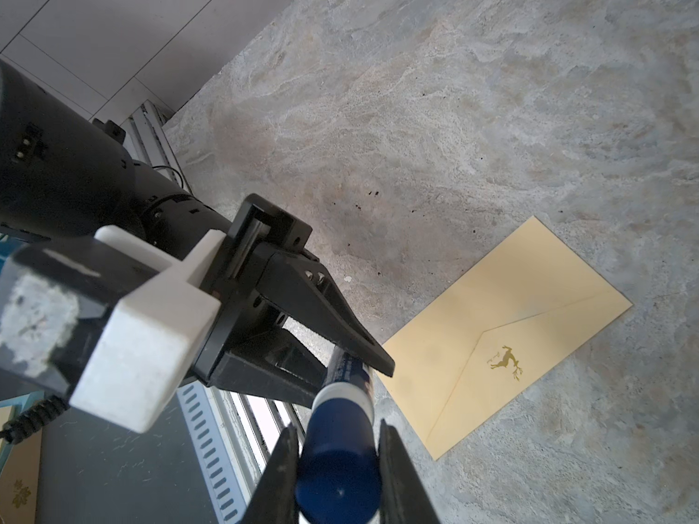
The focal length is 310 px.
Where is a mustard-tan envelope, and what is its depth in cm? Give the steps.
Pixel: (508, 315)
Edge pixels: (398, 406), (583, 260)
Size in pixels = √((583 - 398)² + (406 - 260)²) = 236 px
Real size ≈ 22.1 cm
Distance = focal length · real size / size in pixels = 310 · 22.1 / 236 = 29.0 cm
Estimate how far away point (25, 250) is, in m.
0.071
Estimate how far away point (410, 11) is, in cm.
42.2
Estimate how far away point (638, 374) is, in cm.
26.4
